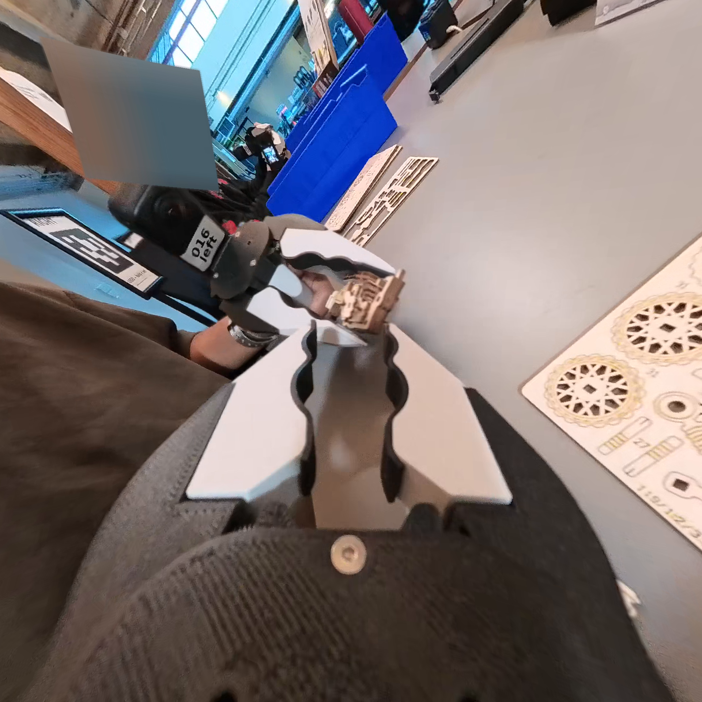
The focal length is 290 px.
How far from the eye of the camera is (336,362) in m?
0.30

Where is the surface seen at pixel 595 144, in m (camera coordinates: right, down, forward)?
(0.161, -0.136, 0.194)

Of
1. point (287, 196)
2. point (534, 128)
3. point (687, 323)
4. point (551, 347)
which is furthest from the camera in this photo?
point (287, 196)

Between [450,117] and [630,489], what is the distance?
459 mm

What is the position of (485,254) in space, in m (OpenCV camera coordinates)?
(0.100, -0.072, 0.219)

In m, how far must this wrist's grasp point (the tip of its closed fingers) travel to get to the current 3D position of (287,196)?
0.51

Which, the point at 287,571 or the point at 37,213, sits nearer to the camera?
the point at 287,571

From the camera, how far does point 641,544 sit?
0.10 m

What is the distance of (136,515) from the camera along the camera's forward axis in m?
0.06

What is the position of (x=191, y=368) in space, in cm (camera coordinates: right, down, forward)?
(-18.6, 2.0, 34.5)

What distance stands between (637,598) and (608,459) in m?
0.04

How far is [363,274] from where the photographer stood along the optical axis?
19.6cm

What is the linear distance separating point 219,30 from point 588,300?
703.9 cm

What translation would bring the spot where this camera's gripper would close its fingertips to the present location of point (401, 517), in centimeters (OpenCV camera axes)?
(2.8, 10.8, 1.2)

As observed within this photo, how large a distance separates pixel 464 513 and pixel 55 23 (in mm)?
5931

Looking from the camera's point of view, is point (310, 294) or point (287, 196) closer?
point (310, 294)

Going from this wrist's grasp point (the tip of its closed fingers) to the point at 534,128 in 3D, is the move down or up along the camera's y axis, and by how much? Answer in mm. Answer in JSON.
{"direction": "up", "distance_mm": 174}

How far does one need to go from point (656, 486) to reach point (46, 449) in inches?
12.95

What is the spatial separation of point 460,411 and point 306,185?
0.59 meters

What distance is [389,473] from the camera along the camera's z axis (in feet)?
0.25

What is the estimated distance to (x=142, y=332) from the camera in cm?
36.8

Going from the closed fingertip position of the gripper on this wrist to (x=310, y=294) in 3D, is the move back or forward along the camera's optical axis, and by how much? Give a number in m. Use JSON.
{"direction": "forward", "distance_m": 0.119}

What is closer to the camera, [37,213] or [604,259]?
[604,259]

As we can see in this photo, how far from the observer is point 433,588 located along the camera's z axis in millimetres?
46

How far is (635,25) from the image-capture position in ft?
0.73

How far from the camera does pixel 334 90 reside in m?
0.72

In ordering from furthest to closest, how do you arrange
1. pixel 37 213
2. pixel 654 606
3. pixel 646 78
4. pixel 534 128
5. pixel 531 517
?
pixel 37 213
pixel 534 128
pixel 646 78
pixel 654 606
pixel 531 517
